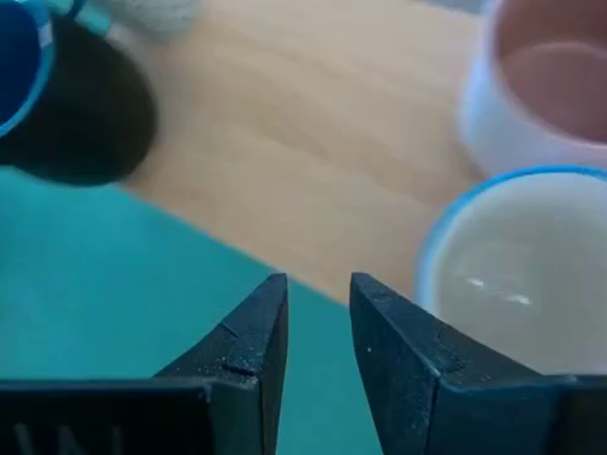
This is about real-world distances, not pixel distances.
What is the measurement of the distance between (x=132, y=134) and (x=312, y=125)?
4.61 inches

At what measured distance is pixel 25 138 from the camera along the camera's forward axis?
0.688ft

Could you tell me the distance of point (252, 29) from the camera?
11.77 inches

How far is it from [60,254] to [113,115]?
359 millimetres

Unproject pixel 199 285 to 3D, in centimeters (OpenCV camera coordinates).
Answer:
(-11.7, 6.5, 45.7)

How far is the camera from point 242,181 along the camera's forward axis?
0.282m

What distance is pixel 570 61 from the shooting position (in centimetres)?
23.5

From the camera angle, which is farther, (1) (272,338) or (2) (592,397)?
(1) (272,338)

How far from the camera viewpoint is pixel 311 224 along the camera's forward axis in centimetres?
26.3

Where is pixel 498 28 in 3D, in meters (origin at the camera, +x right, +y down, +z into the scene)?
(0.087, -0.089, 0.185)

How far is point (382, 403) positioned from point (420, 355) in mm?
23

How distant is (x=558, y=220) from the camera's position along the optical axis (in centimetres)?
14.2

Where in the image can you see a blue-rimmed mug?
[557,278]

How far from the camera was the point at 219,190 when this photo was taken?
286 millimetres

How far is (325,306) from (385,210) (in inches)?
7.34

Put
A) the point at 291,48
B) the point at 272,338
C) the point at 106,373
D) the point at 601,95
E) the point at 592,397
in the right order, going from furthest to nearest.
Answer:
the point at 106,373 → the point at 291,48 → the point at 601,95 → the point at 272,338 → the point at 592,397

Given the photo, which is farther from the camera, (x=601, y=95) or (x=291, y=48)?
(x=291, y=48)

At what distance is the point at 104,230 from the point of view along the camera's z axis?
50.6 cm
